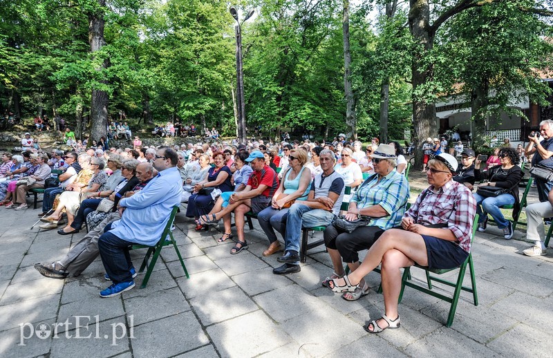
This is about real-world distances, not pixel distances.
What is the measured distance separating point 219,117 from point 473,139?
942 inches

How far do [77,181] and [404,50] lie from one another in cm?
1008

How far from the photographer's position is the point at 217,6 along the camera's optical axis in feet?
80.6

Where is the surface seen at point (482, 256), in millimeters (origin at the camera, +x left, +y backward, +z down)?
(-2742, -4012, 1024)

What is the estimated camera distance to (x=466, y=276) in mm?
3396

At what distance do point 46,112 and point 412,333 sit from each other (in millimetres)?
34723

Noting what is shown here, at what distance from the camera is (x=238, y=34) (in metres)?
8.72

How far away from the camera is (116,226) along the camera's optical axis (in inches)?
133

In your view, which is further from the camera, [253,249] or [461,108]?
[461,108]

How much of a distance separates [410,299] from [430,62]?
8974mm

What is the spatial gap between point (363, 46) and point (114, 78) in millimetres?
16188

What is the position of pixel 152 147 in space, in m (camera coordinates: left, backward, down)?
(3.40, -8.28, -0.86)

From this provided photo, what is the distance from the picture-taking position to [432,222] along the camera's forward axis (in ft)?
8.72

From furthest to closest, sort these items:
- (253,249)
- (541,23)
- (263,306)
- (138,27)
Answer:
(138,27), (541,23), (253,249), (263,306)

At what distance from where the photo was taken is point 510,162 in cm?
472

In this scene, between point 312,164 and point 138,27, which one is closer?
point 312,164

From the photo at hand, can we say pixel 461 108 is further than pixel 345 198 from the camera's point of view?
Yes

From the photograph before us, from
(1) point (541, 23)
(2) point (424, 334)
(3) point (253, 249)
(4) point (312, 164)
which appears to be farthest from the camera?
(1) point (541, 23)

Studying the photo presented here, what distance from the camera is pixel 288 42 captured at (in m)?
20.6

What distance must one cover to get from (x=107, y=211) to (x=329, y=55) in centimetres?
2073

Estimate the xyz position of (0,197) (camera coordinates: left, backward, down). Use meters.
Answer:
(7.58, -8.29, 0.50)

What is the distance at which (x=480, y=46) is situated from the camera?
31.4 feet

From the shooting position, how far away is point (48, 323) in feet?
8.68
